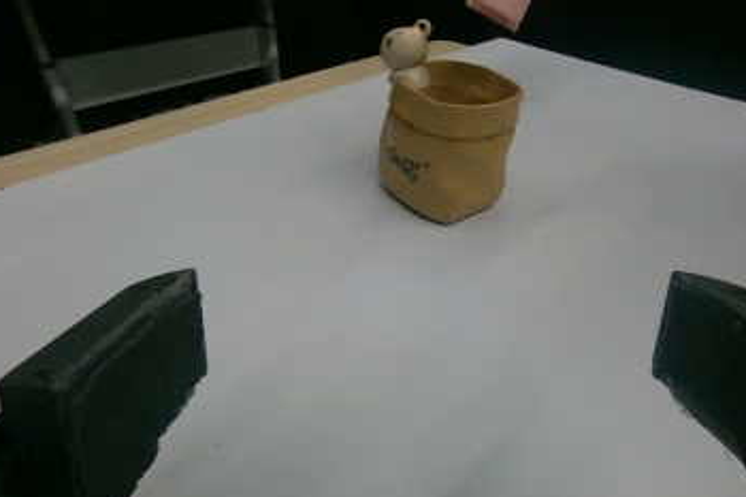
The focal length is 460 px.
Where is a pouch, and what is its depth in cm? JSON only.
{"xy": [448, 146], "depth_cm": 25.6}
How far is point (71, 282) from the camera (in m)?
0.238
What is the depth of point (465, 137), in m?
0.251
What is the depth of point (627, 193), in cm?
33.8
